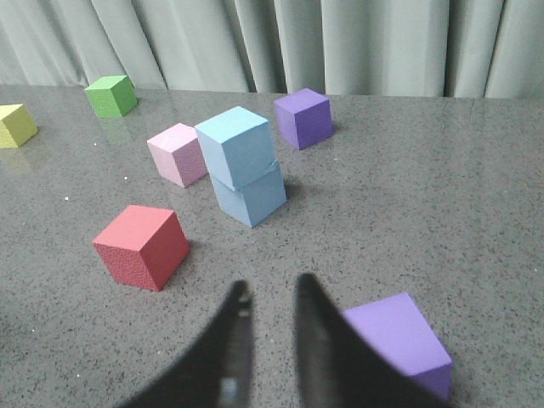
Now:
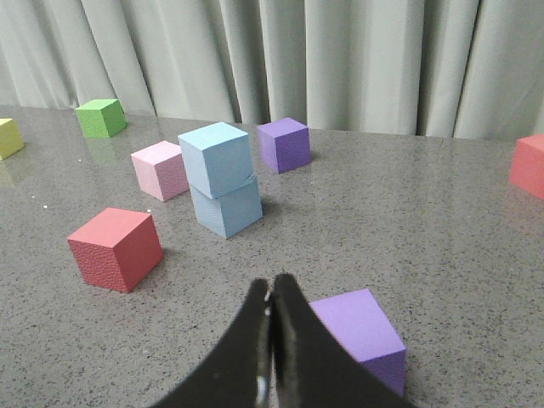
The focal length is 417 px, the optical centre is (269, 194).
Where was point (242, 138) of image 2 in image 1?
[262, 126]
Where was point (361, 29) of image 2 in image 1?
out of view
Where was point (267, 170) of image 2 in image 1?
[287, 146]
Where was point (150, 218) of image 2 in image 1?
[173, 214]
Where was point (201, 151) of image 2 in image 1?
[220, 144]
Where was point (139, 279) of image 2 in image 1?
[168, 276]
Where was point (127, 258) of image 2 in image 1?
[154, 259]
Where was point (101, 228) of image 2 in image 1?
[125, 228]
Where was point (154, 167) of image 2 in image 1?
[171, 154]
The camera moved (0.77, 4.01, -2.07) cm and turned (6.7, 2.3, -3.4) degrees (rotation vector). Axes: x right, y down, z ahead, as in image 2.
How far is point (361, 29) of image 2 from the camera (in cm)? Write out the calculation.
Match in image 1: out of view, so can't triangulate
Depth ~ 68.8 cm
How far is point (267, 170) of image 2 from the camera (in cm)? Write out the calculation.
Match in image 1: (287, 146)
Lens distortion: small
Corrected for the turn = (287, 146) rotated by (-6.7, -2.3, 3.4) degrees = (272, 196)
Parallax in y = 196 - 170 = 26 px
Pixels from centre = 196 - 194 = 2 px
Depth = (focal length * move down - pixels from centre * move ahead) / parallax = (417 * 4.01 - 2 * (-2.07)) / 26 = (1672.17 - (-4.14)) / 26 = 1676.31 / 26 = 64.5 cm
